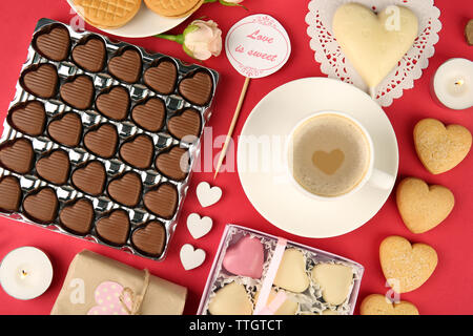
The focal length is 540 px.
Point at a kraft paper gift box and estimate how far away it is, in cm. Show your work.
Location: (116, 290)
Edge pixels: (63, 284), (185, 297)
Span in the image = sqrt((185 - 63)^2 + (297 - 284)^2) = 123 px
Actual span ≈ 9.7 cm
Distance from the camera = focal length * actual span / span in the image = 540 * 9.7 / 123 = 42.6 cm
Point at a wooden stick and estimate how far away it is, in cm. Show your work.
Location: (232, 125)
Edge pixels: (214, 179), (248, 77)
Span in the image = sqrt((248 - 214)^2 + (179 - 77)^2) = 108 px
Actual span ≈ 8.9 cm
Distance from the camera = focal length * actual span / span in the image = 540 * 8.9 / 108 = 44.5 cm
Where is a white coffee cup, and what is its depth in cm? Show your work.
Location: (369, 173)
Edge pixels: (286, 145), (393, 181)
Span in the image = sqrt((393 - 286)^2 + (181 - 145)^2) = 113 px
Actual span ≈ 8.7 cm
Distance from the camera = focal length * actual span / span in the image = 540 * 8.7 / 113 = 41.6 cm
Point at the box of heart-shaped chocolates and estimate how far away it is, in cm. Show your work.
Location: (278, 277)
Edge pixels: (210, 273), (360, 284)
Span in the image = sqrt((360 - 210)^2 + (284 - 273)^2) = 150 px
Actual span ≈ 11.9 cm
Distance from the camera = focal length * actual span / span in the image = 540 * 11.9 / 150 = 42.8 cm
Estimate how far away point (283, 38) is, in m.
0.454
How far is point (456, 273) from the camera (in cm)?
45.7
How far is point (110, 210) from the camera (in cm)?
44.0
